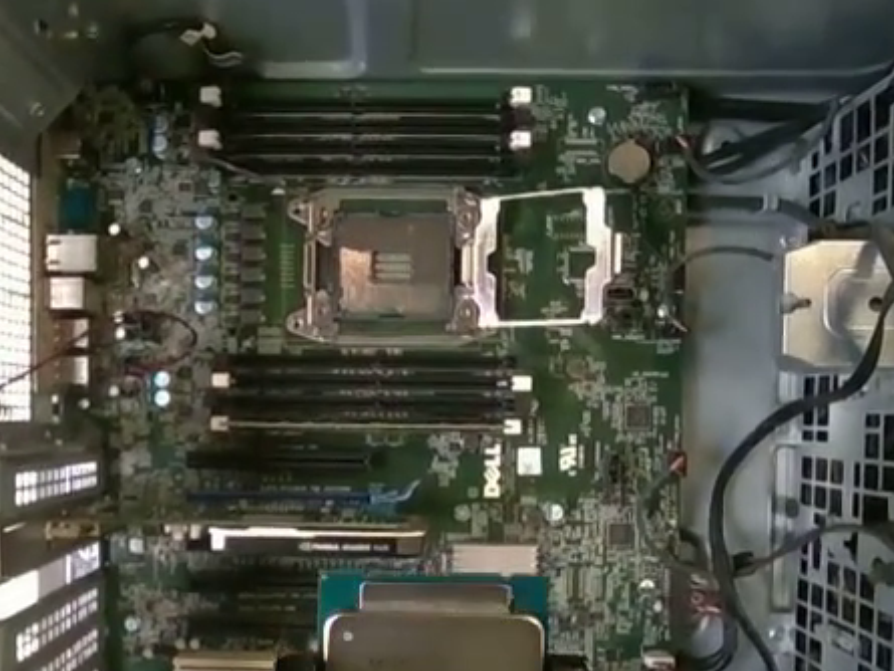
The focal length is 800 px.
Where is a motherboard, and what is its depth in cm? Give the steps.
Location: (390, 352)
Endpoints: (77, 403), (680, 403)
Span in pixels = 680 - 77 = 603 px
Real span ~ 29.7 cm
Distance = focal length * real span / span in pixels = 800 * 29.7 / 603 = 39.4 cm
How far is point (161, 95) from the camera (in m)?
0.39
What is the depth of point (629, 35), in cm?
34.7
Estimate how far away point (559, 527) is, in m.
0.40
